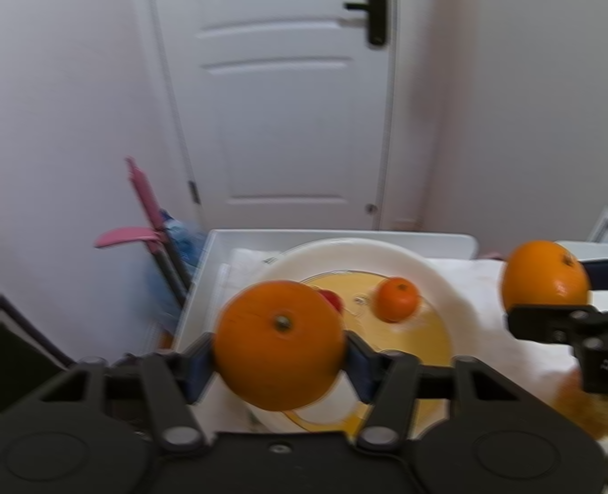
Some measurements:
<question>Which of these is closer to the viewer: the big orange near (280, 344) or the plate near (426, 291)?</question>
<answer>The big orange</answer>
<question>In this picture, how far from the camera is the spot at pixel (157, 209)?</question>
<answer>426 mm</answer>
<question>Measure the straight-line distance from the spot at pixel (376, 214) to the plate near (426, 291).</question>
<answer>1125 mm</answer>
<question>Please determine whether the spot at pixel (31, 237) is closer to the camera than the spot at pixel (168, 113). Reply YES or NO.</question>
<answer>YES</answer>
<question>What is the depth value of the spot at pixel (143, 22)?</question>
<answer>815 mm</answer>
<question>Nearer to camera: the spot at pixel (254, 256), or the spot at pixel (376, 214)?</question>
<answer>The spot at pixel (254, 256)</answer>
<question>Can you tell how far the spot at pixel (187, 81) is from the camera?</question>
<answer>992 mm</answer>
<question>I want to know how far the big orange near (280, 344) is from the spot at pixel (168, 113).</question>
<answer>1178 mm</answer>
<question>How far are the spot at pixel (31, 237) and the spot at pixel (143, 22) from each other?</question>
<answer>783 mm</answer>
